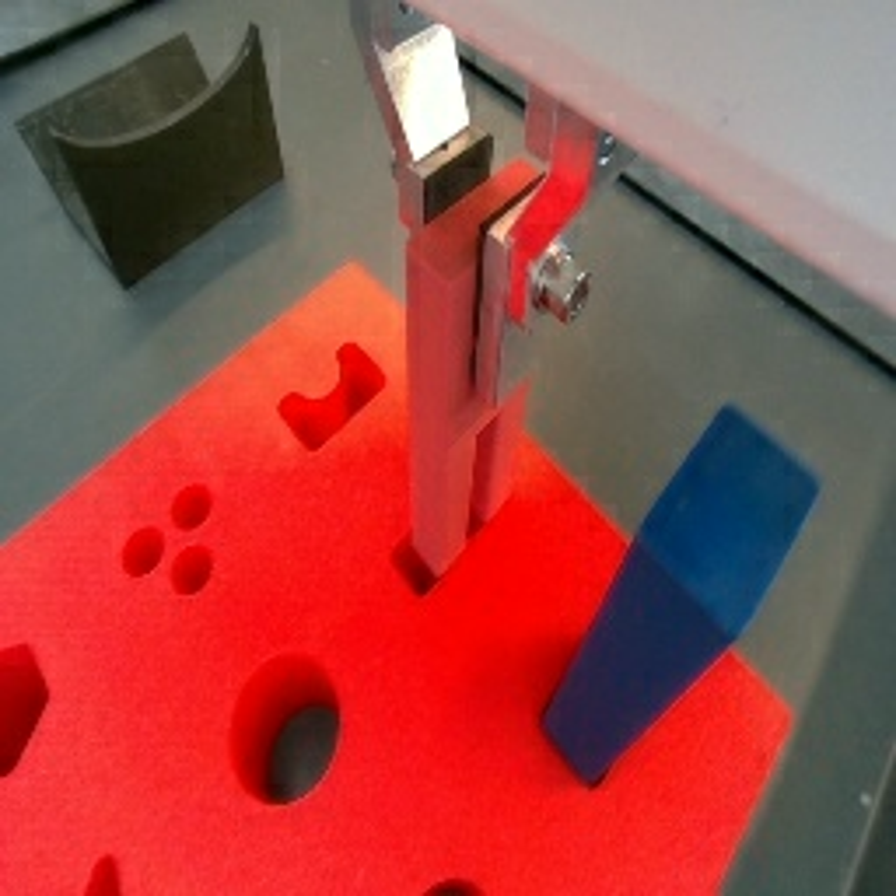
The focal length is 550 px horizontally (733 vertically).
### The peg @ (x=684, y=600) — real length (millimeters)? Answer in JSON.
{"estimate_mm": 100}

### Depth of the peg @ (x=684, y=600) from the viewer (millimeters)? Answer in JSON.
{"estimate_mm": 94}

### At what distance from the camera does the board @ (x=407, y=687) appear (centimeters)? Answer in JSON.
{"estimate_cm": 18.2}

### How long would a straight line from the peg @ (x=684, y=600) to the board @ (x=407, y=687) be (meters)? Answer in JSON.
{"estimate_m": 0.109}

